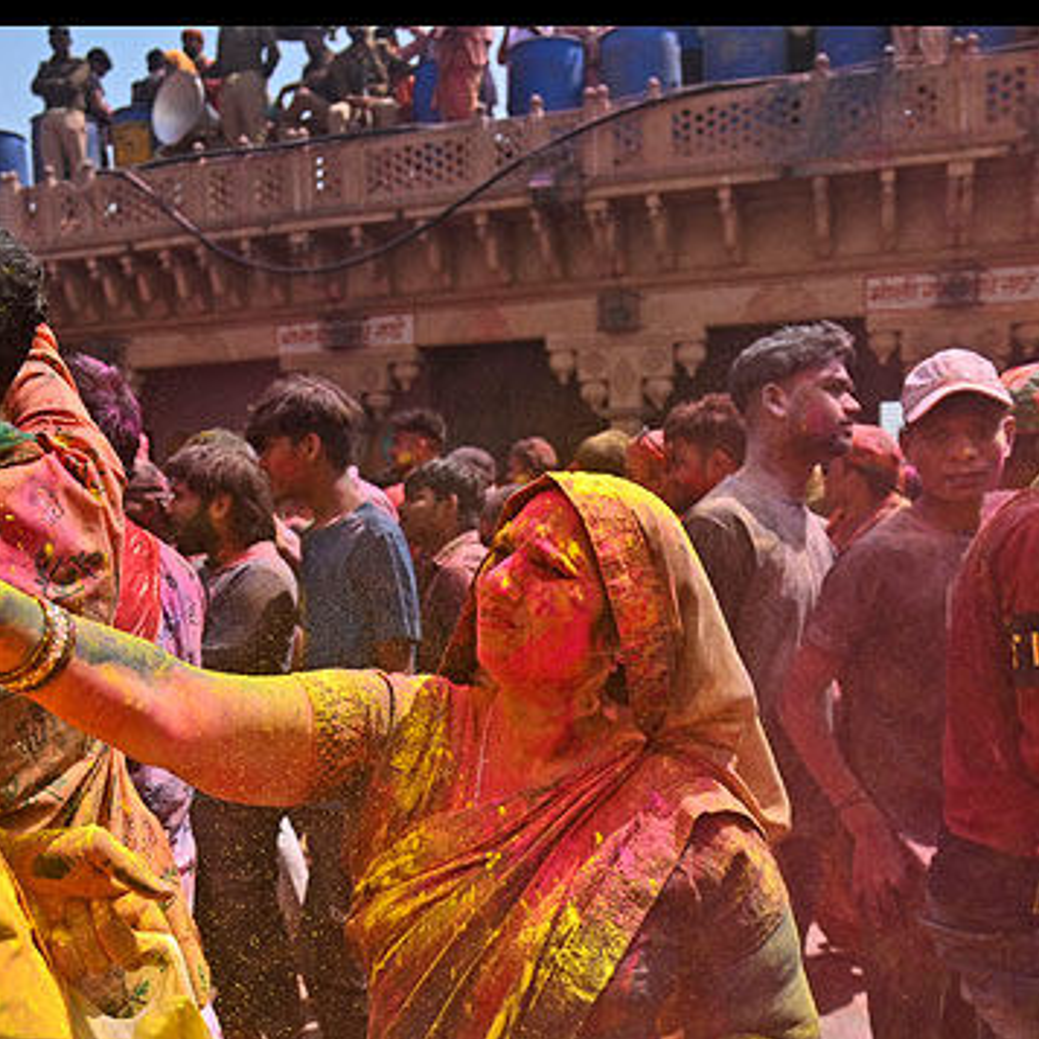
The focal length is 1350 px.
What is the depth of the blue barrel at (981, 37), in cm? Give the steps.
Edges: (951, 38), (1018, 37)
True size ≈ 36.4 cm
Apparent size = √((1018 - 951)² + (38 - 37)²) = 67 px
Depth = focal length × true size / apparent size = 1350 × 36.4 / 67 = 733.4 cm
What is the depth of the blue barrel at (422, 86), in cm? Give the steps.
Edges: (424, 57), (424, 123)
True size ≈ 33.9 cm
Apparent size = 123 - 57 = 66 px
Depth = focal length × true size / apparent size = 1350 × 33.9 / 66 = 693.4 cm
